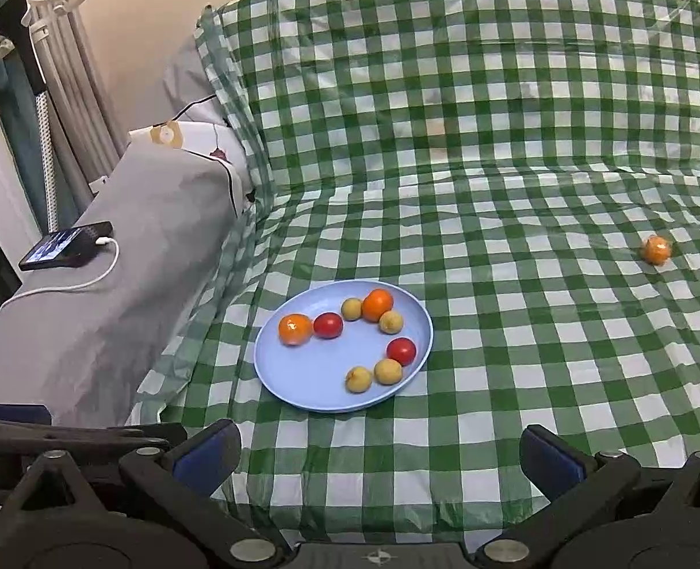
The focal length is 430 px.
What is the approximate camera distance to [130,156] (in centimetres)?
63.3

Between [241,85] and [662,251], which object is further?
[241,85]

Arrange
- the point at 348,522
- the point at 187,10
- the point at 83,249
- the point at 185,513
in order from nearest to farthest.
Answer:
the point at 185,513 → the point at 348,522 → the point at 83,249 → the point at 187,10

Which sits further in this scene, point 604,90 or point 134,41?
point 134,41

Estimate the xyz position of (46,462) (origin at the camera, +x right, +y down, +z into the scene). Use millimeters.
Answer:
(-68, 37, 72)

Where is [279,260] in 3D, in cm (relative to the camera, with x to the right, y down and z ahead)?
(-10.0, -3.4, 61.2)

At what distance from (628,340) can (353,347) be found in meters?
0.313

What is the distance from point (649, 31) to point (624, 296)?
0.558 metres

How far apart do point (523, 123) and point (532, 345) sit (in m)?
0.476

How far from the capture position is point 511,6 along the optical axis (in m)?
0.613

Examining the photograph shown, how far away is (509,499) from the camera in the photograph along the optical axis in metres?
0.306

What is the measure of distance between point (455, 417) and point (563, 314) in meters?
0.190

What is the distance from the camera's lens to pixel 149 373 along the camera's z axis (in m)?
0.448

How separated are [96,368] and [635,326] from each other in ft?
1.960

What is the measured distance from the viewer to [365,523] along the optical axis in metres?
0.325

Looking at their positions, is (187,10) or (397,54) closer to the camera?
(397,54)

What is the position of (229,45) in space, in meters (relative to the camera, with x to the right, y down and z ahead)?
(-0.236, -0.461, 0.716)

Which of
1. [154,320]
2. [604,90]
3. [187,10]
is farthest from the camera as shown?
[187,10]

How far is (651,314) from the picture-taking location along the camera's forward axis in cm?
41.8

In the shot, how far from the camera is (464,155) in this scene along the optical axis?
2.506 feet

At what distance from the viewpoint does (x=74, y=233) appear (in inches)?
19.09

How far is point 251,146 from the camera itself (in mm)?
747
